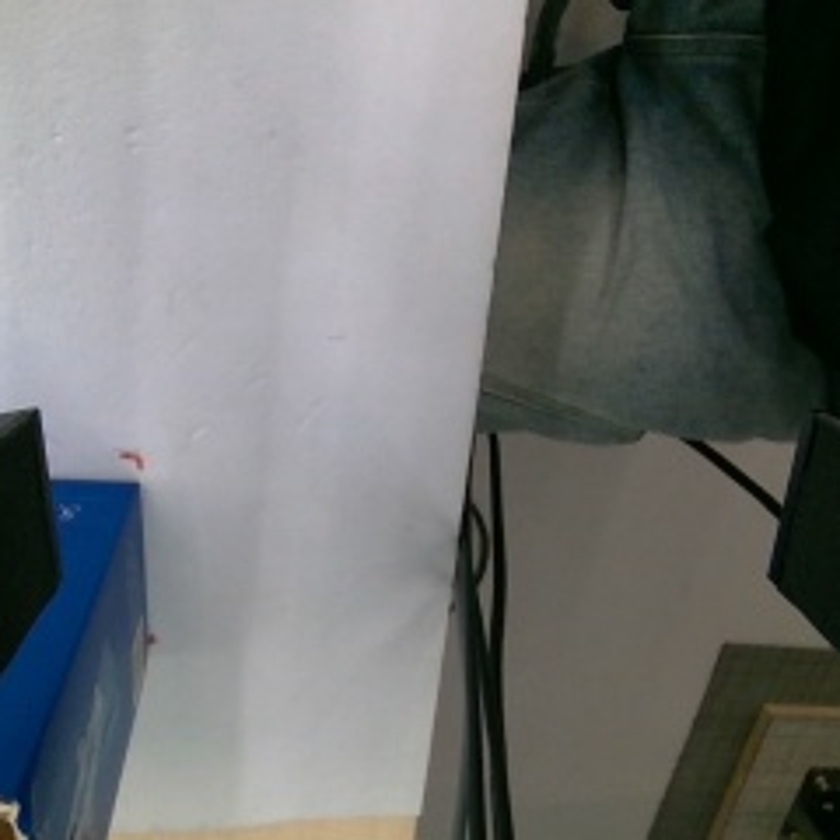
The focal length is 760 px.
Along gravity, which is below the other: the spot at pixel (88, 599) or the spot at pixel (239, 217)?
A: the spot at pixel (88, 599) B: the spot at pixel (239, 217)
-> B
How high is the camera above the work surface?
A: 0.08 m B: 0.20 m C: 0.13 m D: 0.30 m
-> D
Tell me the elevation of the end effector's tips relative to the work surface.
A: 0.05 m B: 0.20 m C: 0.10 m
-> B
